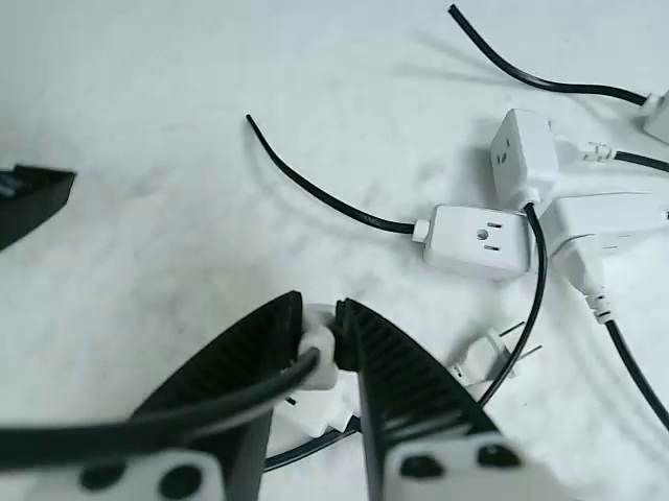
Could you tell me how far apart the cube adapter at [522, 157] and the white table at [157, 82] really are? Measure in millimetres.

236 millimetres

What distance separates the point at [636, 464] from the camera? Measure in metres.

0.199 metres

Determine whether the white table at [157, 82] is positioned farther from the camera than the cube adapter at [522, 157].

yes

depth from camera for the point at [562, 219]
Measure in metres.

0.220 metres

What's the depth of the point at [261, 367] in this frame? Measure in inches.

4.1 inches

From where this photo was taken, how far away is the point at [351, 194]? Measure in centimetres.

26.5 centimetres

